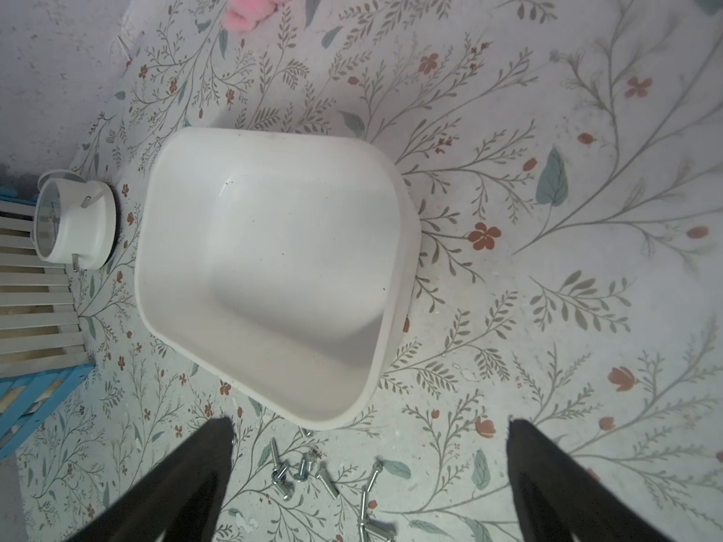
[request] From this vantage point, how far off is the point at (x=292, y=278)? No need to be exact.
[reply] 0.28 m
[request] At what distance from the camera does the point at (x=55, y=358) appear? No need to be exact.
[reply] 0.42 m
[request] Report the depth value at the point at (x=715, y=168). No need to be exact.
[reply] 0.15 m
